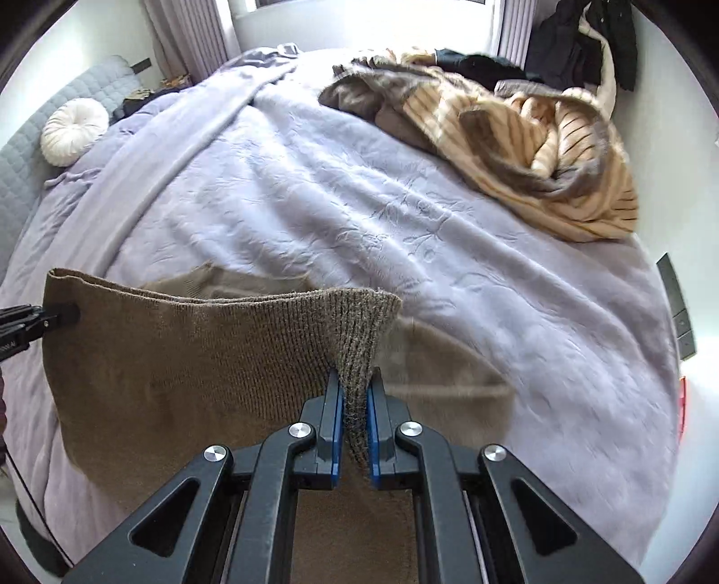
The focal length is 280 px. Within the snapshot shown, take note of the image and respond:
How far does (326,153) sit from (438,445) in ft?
1.26

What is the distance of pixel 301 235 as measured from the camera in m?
0.27

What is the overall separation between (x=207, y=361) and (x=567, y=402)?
0.901 ft

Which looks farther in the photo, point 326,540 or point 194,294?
point 194,294

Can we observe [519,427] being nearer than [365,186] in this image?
Yes

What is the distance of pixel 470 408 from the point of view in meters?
0.19

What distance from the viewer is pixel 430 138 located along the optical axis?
310 millimetres

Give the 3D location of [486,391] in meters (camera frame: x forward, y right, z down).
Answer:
(0.189, 0.102, 0.066)

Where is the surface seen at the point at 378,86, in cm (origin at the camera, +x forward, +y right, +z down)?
(35.8, 4.0, -37.2)

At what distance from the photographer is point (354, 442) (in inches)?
4.32

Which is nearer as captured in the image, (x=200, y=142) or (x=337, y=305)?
(x=337, y=305)

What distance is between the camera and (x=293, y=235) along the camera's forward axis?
0.888 feet

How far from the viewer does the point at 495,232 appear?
0.25m

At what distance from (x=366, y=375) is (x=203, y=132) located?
25.95 inches

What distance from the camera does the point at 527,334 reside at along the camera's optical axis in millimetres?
204

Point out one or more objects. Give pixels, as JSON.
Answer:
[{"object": "round white cushion", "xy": [74, 130]}, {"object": "sweater", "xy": [179, 359]}]

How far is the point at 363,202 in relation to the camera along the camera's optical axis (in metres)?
0.28

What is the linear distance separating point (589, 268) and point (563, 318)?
7.3 centimetres
